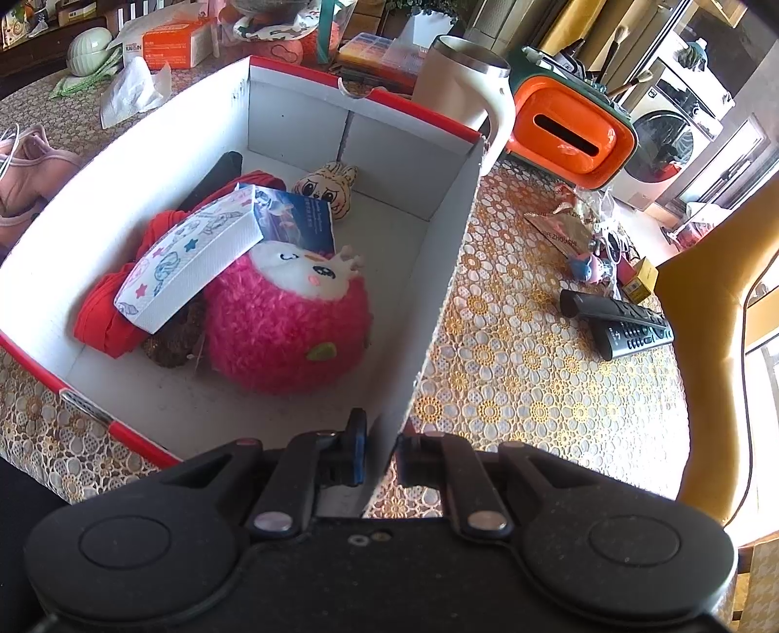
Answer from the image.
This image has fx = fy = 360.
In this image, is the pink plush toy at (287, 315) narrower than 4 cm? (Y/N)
N
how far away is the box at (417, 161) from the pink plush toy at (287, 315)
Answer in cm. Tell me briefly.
Somewhere around 18.1 cm.
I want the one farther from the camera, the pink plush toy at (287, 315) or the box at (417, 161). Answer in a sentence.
It would be the box.
